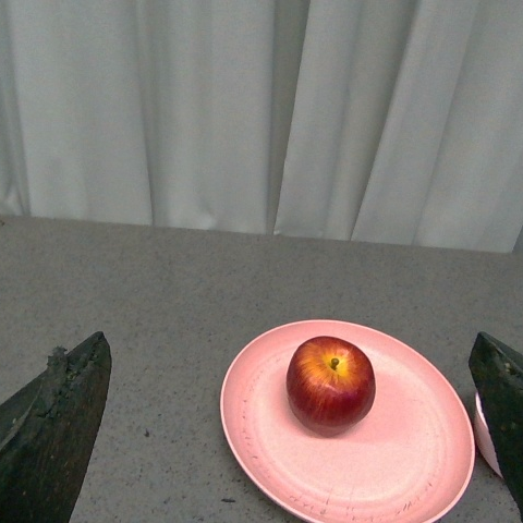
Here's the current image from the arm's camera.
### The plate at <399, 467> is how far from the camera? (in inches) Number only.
14.7

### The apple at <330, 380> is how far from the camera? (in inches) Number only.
14.3

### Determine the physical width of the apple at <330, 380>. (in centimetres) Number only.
7.7

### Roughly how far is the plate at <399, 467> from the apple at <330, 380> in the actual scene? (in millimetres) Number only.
100

